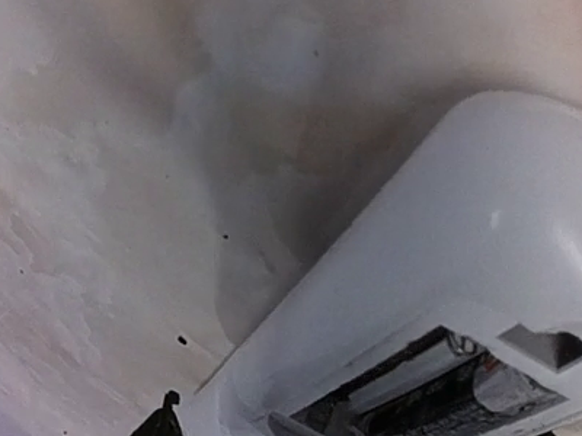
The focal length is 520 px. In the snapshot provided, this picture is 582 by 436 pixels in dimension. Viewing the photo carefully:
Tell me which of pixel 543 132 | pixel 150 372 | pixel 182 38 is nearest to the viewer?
pixel 543 132

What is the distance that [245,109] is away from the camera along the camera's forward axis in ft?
0.24

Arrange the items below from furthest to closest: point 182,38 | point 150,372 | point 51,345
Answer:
point 51,345, point 150,372, point 182,38

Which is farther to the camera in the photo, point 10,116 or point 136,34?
point 10,116

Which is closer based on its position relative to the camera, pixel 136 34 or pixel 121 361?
pixel 136 34

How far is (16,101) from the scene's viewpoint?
9.3 centimetres

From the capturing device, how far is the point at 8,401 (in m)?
0.33

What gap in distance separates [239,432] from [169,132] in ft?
0.20

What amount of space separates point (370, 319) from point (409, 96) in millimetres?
29

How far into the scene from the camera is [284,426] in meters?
0.09

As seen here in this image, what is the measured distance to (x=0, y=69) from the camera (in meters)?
0.09

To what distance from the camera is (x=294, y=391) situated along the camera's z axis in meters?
0.08

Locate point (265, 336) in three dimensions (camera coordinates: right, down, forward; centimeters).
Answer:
(-0.5, 2.1, 9.0)

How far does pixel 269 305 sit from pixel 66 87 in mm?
57

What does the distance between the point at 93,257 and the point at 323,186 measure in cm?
6.9

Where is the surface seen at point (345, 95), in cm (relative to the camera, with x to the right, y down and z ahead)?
(0.7, -1.6, 6.5)

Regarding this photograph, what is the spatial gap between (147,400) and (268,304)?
9.8 centimetres

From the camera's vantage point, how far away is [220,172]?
3.26 inches

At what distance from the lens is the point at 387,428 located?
0.271 feet

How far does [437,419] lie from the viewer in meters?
0.07

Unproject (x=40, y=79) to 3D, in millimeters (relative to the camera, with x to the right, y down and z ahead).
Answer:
(-47, -25, 86)
